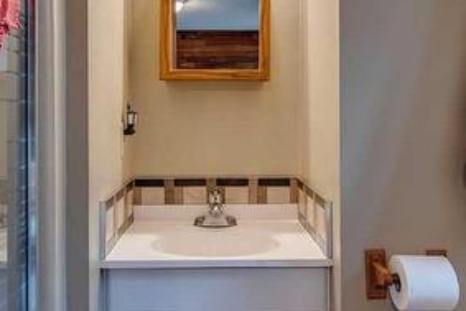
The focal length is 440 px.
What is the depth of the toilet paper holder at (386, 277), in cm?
114.4
